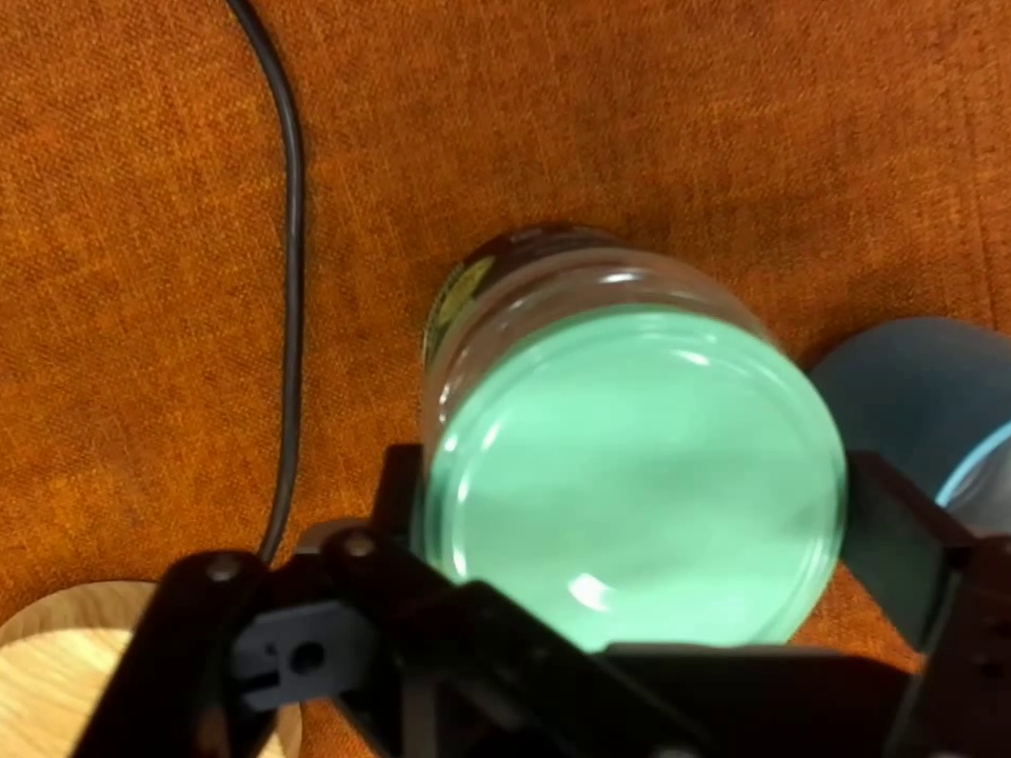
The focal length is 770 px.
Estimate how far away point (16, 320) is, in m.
0.252
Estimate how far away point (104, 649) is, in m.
0.258
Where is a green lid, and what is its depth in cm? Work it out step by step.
Pixel: (639, 470)
Edges: (475, 389), (828, 576)
Size in the image = sqrt((828 - 475)**2 + (576 - 389)**2) = 399 px
Physical size ~ 8.2 cm
Depth = focal length * physical size / size in the image = 770 * 8.2 / 399 = 15.8 cm
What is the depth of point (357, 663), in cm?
11.6
